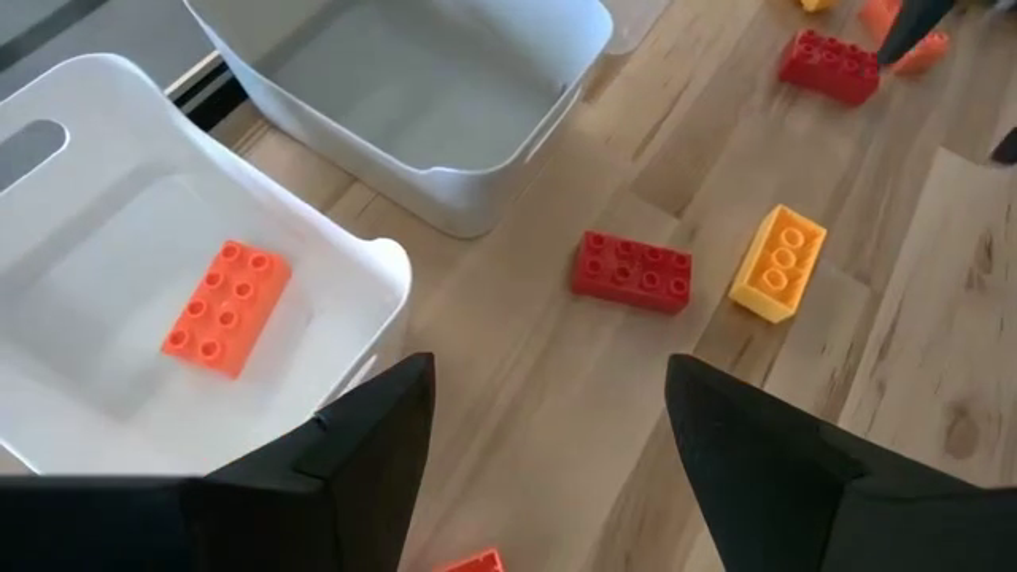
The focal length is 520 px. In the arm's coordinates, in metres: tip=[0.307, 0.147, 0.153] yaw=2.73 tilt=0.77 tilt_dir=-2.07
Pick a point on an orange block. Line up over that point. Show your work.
Orange block: at (919, 64)
Spot straight below the gripper: (505, 460)
Offset right in the picture ≈ 0.310 m
Offset up in the picture ≈ 0.285 m
Picture right, in the arm's axes = (cos(yaw), sin(yaw)) = (cos(2.73), sin(2.73)) = (-0.916, 0.400)
Picture up, in the arm's axes = (-sin(yaw), cos(yaw)) = (-0.400, -0.916)
Move = offset right × picture right + offset up × picture up = 0.310 × (-0.916, 0.400) + 0.285 × (-0.400, -0.916) = (-0.398, -0.137) m
Target = tip + move = (0.307, 0.147) + (-0.398, -0.137) = (-0.091, 0.010) m
Distance to move = √((-0.398)² + (-0.137)²) = 0.421 m
Lined up to begin with (within 0.02 m)? 0.421 ≥ 0.02, so no
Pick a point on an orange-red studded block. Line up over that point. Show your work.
Orange-red studded block: at (228, 310)
Spot straight below the gripper: (505, 460)
Offset right in the picture ≈ -0.136 m
Offset up in the picture ≈ 0.064 m
Picture right, in the arm's axes = (cos(yaw), sin(yaw)) = (cos(2.73), sin(2.73)) = (-0.916, 0.400)
Picture up, in the arm's axes = (-sin(yaw), cos(yaw)) = (-0.400, -0.916)
Move = offset right × picture right + offset up × picture up = -0.136 × (-0.916, 0.400) + 0.064 × (-0.400, -0.916) = (0.099, -0.113) m
Target = tip + move = (0.307, 0.147) + (0.099, -0.113) = (0.406, 0.034) m
Distance to move = √(0.099² + (-0.113)²) = 0.150 m
Lined up to begin with (within 0.02 m)? 0.150 ≥ 0.02, so no
